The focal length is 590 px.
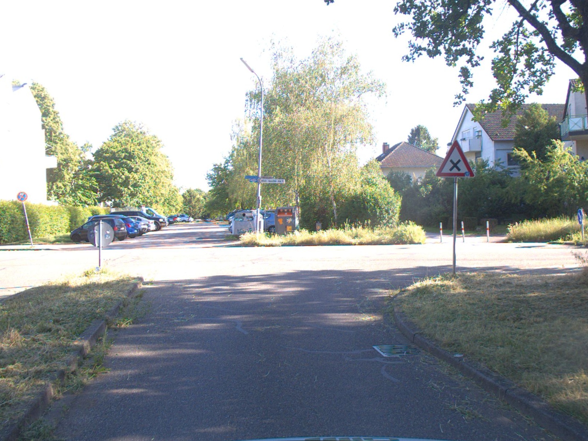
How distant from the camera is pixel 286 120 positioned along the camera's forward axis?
38.3 meters

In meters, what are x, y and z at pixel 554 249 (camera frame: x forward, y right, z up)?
(19.81, 8.85, -0.95)

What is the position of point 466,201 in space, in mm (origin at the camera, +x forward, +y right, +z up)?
(37185, 10922, 1115)

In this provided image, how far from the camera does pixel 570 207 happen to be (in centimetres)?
3311

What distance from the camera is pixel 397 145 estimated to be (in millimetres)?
73729

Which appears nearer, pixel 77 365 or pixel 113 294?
pixel 77 365

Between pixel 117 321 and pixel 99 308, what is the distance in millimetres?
1218

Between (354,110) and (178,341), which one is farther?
(354,110)

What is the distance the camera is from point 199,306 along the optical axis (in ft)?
34.2

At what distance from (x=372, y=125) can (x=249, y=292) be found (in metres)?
33.5

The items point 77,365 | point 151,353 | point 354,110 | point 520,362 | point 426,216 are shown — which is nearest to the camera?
point 520,362

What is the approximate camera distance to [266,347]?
715 centimetres

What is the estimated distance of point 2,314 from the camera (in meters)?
9.42

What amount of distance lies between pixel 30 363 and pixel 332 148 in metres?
30.3

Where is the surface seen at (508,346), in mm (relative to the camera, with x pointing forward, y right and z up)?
(6216, 2281, -1278)

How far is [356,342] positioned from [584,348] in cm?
259

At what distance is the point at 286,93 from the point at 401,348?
3443 cm

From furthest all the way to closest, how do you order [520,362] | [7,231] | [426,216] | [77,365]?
[426,216]
[7,231]
[77,365]
[520,362]

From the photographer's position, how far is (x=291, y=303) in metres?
10.6

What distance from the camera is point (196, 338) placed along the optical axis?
7.78 m

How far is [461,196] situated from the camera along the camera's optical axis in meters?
36.8

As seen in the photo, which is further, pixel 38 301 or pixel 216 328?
pixel 38 301

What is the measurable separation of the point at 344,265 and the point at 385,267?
1.31 m
